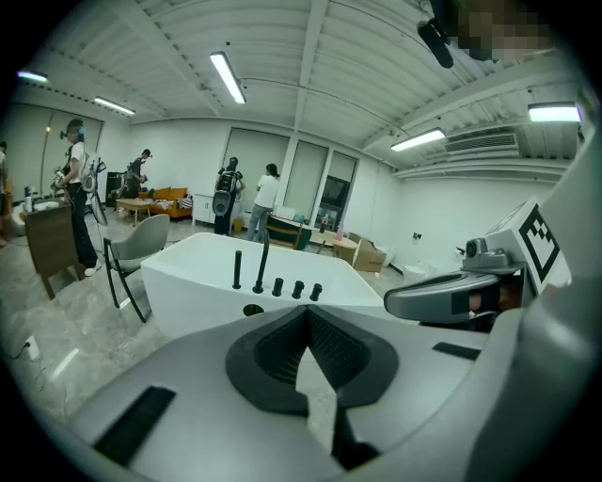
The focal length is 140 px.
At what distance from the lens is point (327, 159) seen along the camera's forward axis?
10.933 ft

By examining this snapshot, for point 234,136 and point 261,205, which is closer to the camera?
point 261,205

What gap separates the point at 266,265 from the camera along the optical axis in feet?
4.276

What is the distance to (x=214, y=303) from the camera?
25.04 inches

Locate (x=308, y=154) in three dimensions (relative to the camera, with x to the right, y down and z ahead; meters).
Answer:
(0.138, -2.169, 3.343)

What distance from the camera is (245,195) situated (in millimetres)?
3399

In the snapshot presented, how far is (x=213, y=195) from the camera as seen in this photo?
2798mm

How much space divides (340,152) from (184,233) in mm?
4051

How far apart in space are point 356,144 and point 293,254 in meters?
3.376

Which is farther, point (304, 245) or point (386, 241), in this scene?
point (386, 241)

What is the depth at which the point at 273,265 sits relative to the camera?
1316 millimetres

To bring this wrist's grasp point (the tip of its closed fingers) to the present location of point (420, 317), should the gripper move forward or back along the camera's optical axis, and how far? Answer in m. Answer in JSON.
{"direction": "back", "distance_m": 0.023}

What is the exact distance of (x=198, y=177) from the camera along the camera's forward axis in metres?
2.966

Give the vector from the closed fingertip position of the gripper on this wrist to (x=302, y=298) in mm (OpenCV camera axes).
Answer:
(-9, 259, 597)

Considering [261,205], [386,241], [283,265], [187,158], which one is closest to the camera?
[283,265]

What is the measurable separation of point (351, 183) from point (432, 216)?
85.34 inches

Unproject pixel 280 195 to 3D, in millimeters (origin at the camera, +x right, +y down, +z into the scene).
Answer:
(-545, -1089, 3426)

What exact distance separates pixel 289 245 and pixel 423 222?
123.64 inches

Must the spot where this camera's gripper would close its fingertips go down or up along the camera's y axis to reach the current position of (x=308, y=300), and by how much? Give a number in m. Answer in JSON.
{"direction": "down", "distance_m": 0.268}

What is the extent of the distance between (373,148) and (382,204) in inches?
60.89

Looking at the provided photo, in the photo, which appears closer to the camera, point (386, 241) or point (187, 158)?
point (187, 158)

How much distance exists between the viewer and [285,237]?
2.829 metres

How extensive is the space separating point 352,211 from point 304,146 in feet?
6.950

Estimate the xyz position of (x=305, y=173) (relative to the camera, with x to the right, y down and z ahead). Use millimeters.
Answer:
(66, -1682, 3459)

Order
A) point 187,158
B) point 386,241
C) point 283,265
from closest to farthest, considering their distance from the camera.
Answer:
point 283,265, point 187,158, point 386,241

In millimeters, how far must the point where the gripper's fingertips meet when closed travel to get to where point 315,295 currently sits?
632

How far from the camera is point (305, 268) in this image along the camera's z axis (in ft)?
4.493
